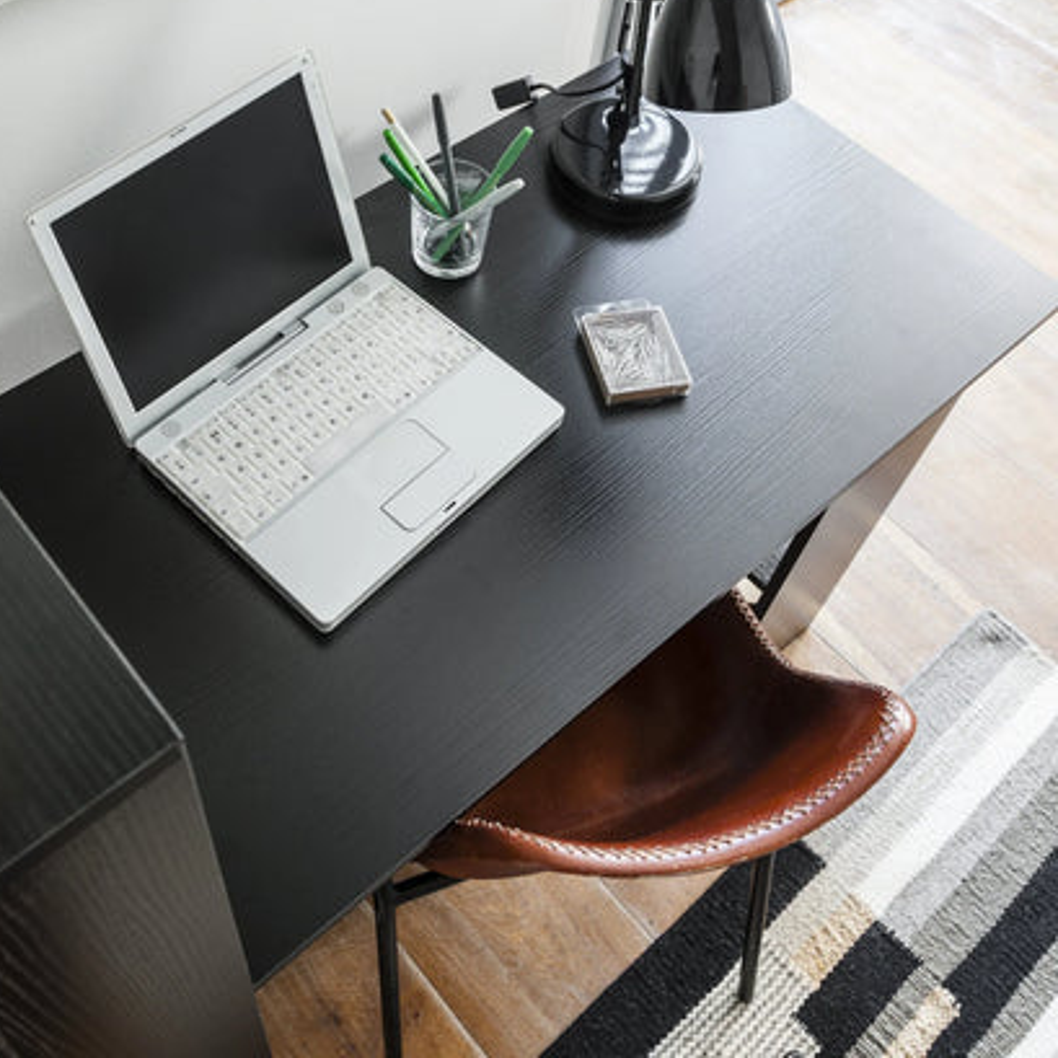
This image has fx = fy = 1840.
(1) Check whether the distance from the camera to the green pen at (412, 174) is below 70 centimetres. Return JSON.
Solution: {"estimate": false}
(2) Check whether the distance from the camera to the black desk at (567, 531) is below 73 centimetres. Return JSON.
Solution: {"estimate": false}
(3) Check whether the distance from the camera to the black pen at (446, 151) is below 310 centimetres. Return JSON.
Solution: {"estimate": true}
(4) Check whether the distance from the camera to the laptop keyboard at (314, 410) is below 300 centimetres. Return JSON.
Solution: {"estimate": true}
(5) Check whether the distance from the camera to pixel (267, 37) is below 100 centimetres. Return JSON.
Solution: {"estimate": false}
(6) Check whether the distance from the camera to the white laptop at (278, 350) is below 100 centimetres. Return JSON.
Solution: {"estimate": false}
